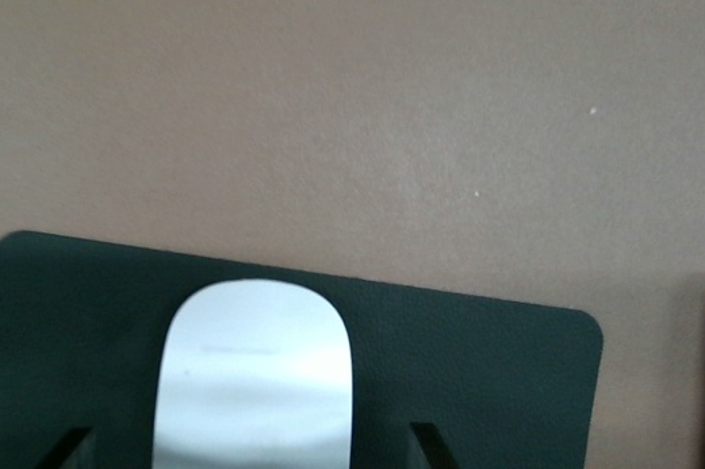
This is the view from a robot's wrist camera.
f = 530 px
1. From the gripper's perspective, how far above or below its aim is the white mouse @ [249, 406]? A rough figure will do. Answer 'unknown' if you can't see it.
In end-effector coordinates, the vertical delta from the gripper's pointing axis to the white mouse @ [249, 406] is 1 cm up.
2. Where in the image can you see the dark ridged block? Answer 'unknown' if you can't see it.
unknown
